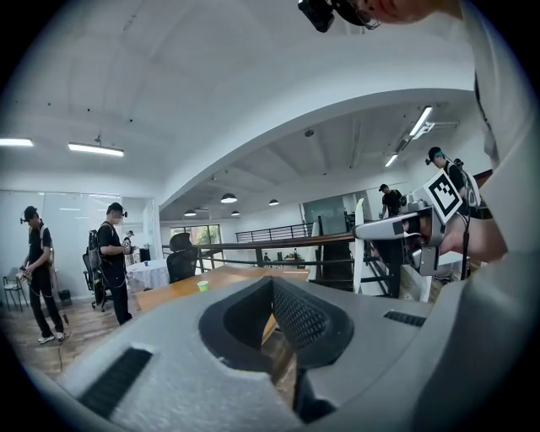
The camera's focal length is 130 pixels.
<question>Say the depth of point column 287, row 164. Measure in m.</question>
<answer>About 5.37 metres from the camera.</answer>
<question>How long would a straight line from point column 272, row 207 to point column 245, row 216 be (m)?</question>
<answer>roughly 2.19 metres</answer>
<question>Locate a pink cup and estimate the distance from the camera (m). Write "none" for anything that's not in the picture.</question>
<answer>none</answer>
